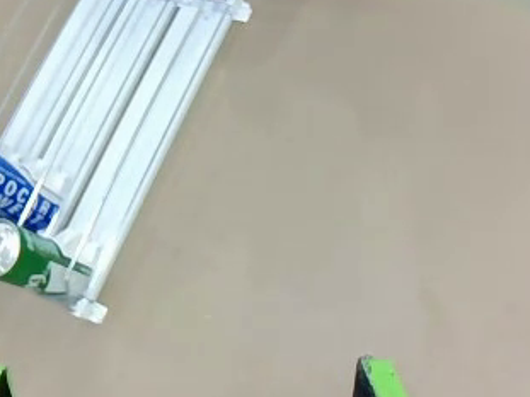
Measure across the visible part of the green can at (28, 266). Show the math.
Actual size ≈ 4.7 cm
Opposite edges: (22, 285), (39, 235)
Size in pixels = √((39 − 22)² + (285 − 235)²) = 53 px
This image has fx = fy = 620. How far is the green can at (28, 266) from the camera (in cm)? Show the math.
Distance = focal length × actual size ÷ size in pixels = 620 × 4.7 ÷ 53 = 55.0 cm
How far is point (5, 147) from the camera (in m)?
0.719
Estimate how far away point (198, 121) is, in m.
0.649
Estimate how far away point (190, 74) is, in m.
0.667
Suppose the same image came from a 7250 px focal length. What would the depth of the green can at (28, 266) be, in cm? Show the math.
Distance = focal length × actual size ÷ size in pixels = 7250 × 4.7 ÷ 53 = 642.9 cm
